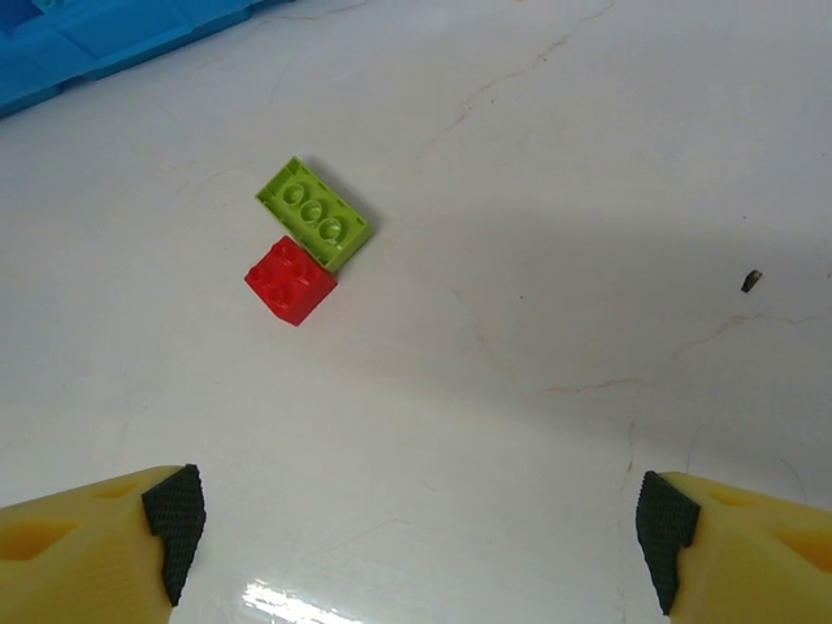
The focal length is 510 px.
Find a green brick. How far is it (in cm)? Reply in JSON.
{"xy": [321, 221], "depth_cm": 26.4}
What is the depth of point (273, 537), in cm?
24.1
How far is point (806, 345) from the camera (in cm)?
20.3
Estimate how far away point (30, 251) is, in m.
0.331
